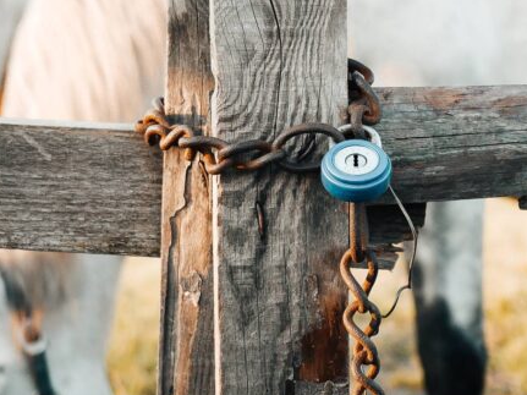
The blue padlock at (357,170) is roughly 5 centimeters across.
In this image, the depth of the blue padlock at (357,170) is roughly 89 centimeters.
